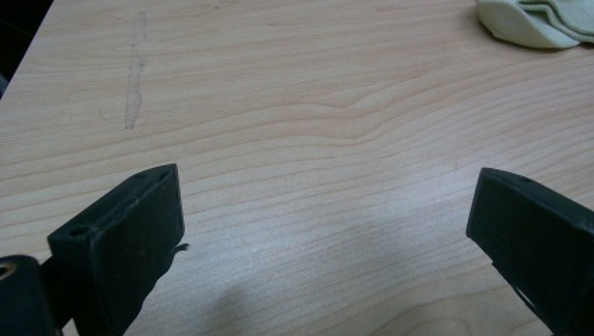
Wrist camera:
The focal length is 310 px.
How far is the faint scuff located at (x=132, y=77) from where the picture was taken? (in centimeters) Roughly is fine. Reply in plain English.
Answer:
21 cm or so.
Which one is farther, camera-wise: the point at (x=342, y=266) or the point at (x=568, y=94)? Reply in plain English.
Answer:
That would be the point at (x=568, y=94).
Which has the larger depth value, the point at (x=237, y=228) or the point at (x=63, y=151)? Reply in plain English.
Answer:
The point at (x=63, y=151) is the farther one.
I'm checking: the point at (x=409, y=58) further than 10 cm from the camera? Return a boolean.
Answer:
true
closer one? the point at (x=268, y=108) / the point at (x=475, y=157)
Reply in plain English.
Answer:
Going with the point at (x=475, y=157).
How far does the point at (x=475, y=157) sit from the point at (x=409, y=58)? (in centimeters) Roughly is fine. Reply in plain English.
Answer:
9 cm or so.
